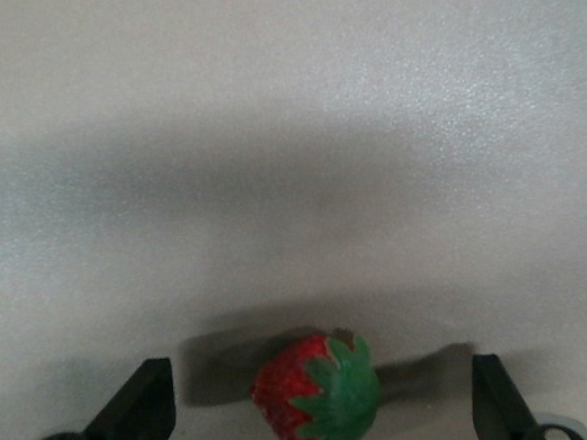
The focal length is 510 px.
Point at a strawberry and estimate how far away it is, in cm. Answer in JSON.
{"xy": [317, 393], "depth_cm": 13.4}
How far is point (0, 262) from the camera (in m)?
0.151
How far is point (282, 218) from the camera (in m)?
0.152
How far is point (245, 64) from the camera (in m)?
0.150
